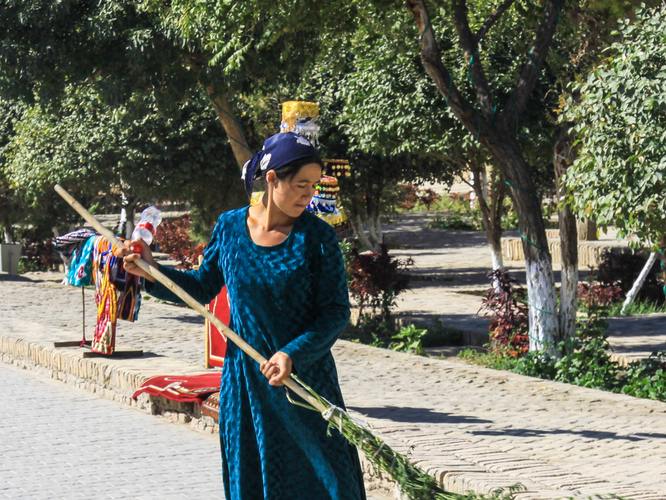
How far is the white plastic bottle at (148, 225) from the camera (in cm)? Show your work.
Endpoints: (153, 205), (138, 240)
Real size ≈ 19.6 cm
Apparent size = sqrt((153 - 138)^2 + (240 - 205)^2) = 38 px
Focal length ≈ 1230 px
Depth = focal length * real size / apparent size = 1230 * 19.6 / 38 = 634.4 cm
